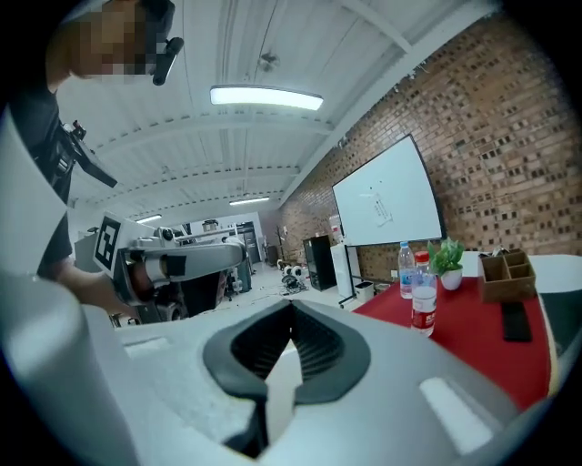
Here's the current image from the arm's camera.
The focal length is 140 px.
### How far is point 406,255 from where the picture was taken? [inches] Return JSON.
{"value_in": 17.1}

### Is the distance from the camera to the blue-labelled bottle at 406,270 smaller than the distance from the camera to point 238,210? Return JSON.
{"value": true}

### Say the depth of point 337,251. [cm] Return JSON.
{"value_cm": 204.7}

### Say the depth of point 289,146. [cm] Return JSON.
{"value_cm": 258.2}

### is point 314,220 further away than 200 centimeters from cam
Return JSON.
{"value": true}

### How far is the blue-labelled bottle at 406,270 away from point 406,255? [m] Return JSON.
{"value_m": 0.060}

